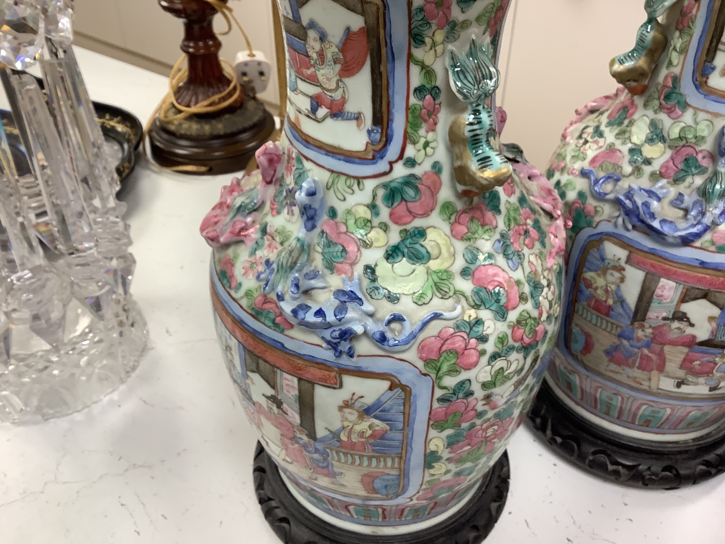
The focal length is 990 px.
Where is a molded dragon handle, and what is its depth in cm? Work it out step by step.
Pixel: (475, 123)
Endpoints: (471, 38), (480, 193)
Size in pixels = sqrt((480 - 471)**2 + (193 - 38)**2) = 155 px
True size ~ 10.2 cm
Depth = focal length * true size / size in pixels = 990 * 10.2 / 155 = 65.1 cm
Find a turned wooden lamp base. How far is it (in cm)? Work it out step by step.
Pixel: (212, 139)
Endpoints: (152, 151), (273, 129)
Size in pixels = sqrt((273 - 152)**2 + (151 - 129)**2) = 123 px
True size ~ 16.7 cm
Depth = focal length * true size / size in pixels = 990 * 16.7 / 123 = 134.4 cm
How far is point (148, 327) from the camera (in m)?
1.120
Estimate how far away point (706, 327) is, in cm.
76.9
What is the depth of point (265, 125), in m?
1.365
